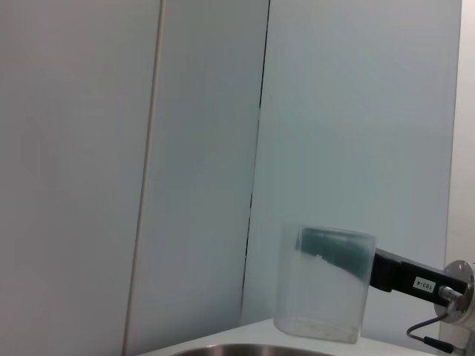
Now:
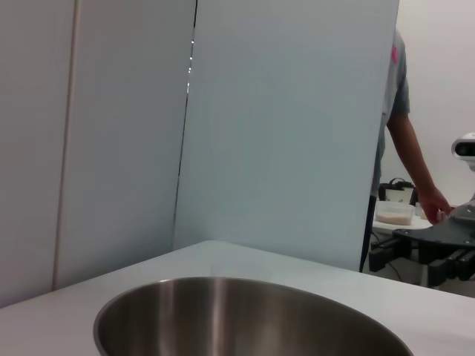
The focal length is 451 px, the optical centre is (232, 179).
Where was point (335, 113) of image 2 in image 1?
[395, 187]
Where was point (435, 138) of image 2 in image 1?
out of view
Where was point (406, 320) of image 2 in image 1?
out of view
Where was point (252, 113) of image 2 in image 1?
[312, 189]
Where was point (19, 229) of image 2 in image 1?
[92, 298]
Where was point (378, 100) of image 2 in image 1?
[439, 173]
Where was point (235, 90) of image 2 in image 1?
[295, 168]
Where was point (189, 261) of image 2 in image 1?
[251, 337]
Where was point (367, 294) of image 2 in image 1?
out of view
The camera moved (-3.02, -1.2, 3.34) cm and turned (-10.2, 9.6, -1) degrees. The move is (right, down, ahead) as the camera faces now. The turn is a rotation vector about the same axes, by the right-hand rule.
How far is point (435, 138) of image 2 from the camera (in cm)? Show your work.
Same point in image 1: out of view, so can't triangulate
Depth ≈ 248.3 cm
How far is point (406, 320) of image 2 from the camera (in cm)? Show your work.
Same point in image 1: out of view, so can't triangulate
Depth ≈ 60.9 cm
